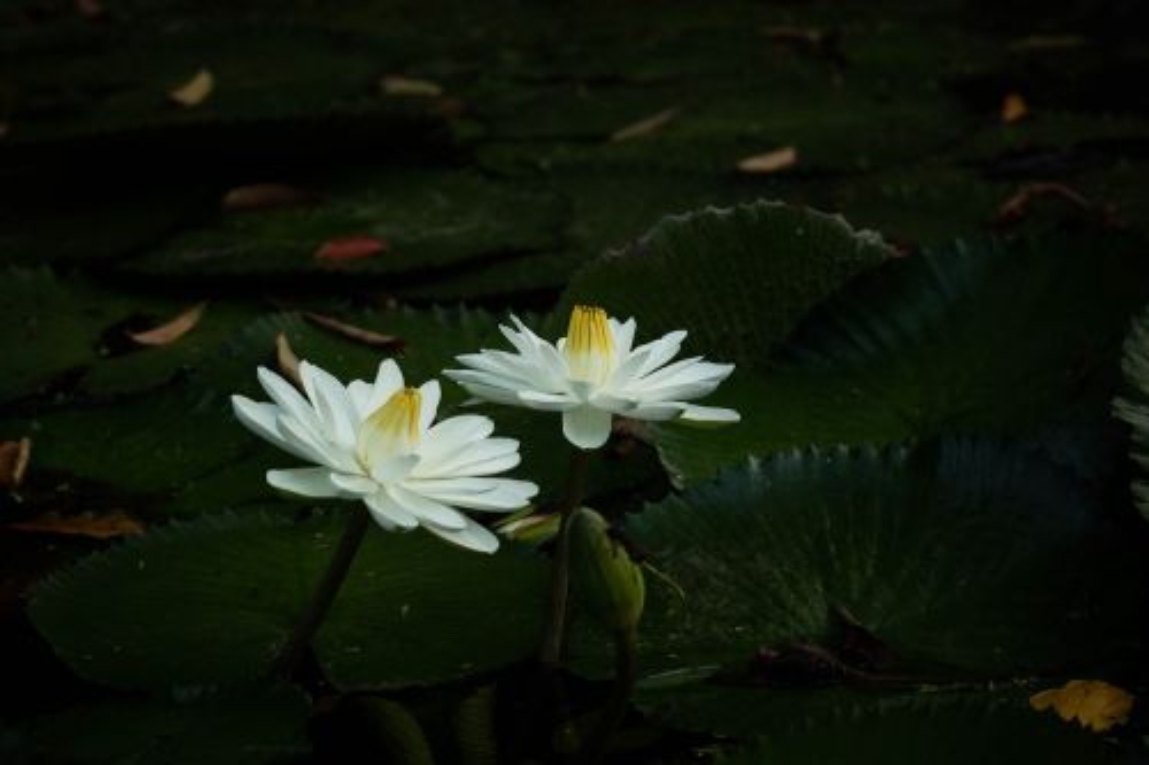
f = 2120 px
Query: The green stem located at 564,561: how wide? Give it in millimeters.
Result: around 8 mm
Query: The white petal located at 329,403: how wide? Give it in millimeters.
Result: around 16 mm
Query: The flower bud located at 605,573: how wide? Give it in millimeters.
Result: around 27 mm
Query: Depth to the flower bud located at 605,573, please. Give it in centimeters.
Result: around 90.2 cm
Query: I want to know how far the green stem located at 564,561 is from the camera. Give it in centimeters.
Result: around 103.0 cm
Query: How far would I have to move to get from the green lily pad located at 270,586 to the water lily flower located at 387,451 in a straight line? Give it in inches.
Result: around 9.4 in
